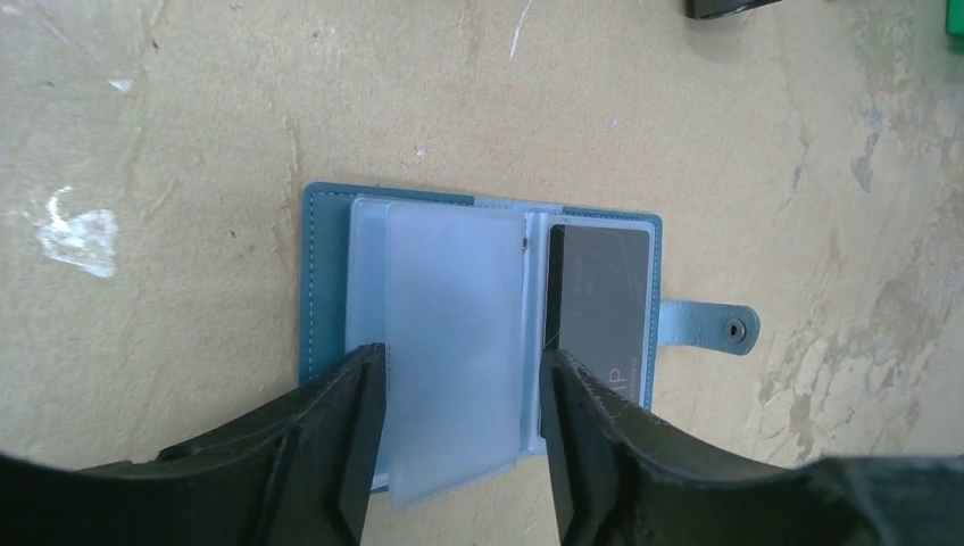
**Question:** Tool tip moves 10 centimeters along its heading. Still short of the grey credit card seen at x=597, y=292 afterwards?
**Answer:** no

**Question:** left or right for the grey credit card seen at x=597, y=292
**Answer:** right

